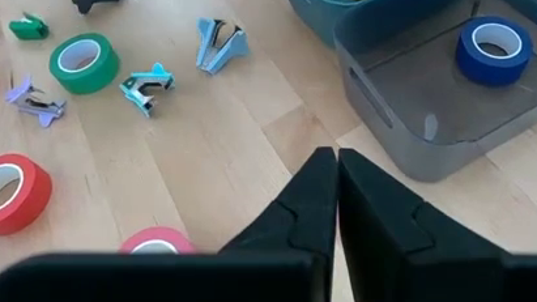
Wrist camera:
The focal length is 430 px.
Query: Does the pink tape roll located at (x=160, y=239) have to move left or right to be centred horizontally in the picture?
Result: right
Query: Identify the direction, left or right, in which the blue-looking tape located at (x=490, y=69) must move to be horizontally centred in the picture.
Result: left
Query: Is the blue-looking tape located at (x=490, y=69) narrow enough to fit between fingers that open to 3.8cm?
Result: nope
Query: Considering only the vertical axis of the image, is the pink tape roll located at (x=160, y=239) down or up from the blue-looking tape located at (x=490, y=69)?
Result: down
